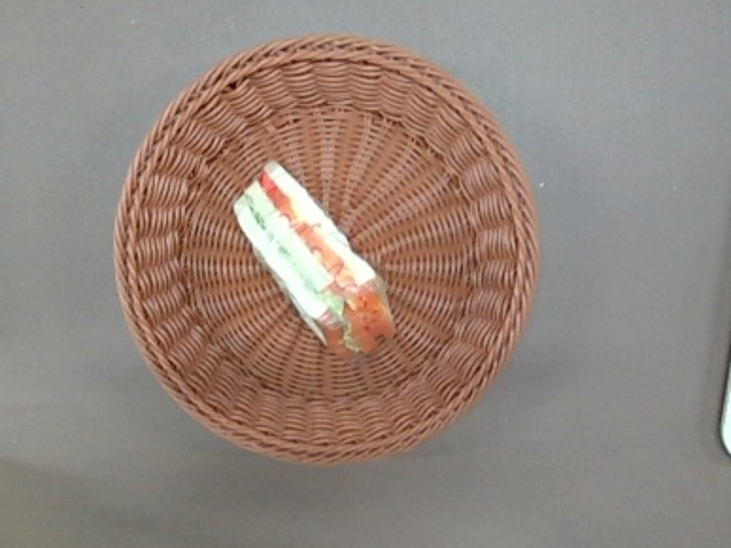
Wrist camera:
The basket at (401, 154) is roughly 0.288m across.
